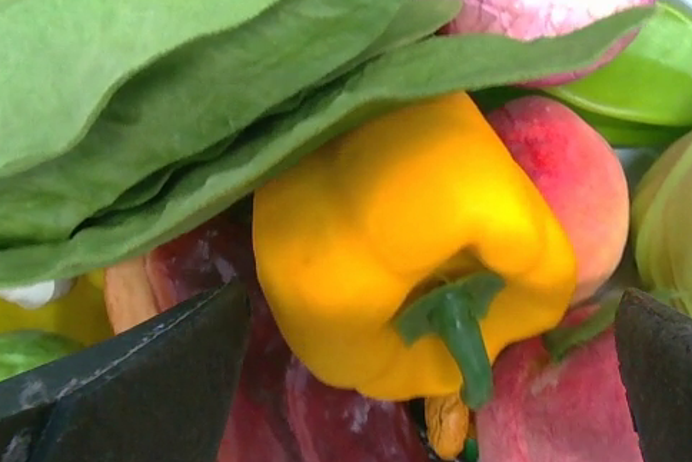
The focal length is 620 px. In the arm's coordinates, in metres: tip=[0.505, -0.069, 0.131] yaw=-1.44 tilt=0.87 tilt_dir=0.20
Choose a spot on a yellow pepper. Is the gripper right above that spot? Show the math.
Yellow pepper: pixel (411, 242)
Where the gripper would land: (428, 305)
Offset right in the image ≈ -0.001 m
Offset up in the image ≈ 0.016 m
Image right, in the arm's axes = (cos(yaw), sin(yaw)) = (cos(-1.44), sin(-1.44)) = (0.130, -0.991)
Image up, in the arm's axes = (-sin(yaw), cos(yaw)) = (0.991, 0.130)
Move = offset right × image right + offset up × image up = -0.001 × (0.130, -0.991) + 0.016 × (0.991, 0.130) = (0.016, 0.003) m
New position = tip + move = (0.505, -0.069) + (0.016, 0.003) = (0.521, -0.066) m
Distance to move = √(0.016² + 0.003²) = 0.016 m
Lined up (within 0.02 m)? 0.016 < 0.02, so yes
